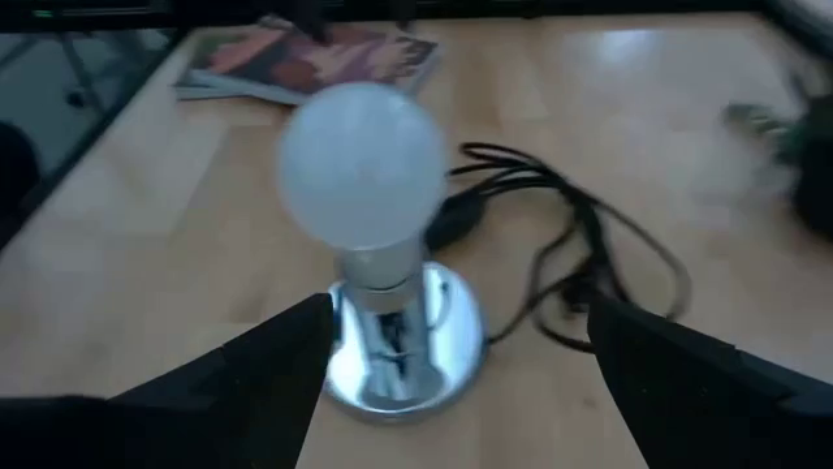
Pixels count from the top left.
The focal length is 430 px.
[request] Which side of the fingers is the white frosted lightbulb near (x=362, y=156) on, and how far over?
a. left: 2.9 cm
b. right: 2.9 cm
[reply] a
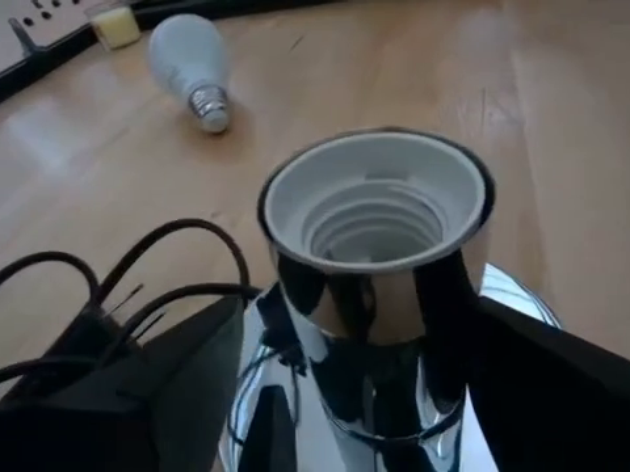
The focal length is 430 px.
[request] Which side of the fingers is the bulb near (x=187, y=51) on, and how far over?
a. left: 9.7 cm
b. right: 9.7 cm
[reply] a
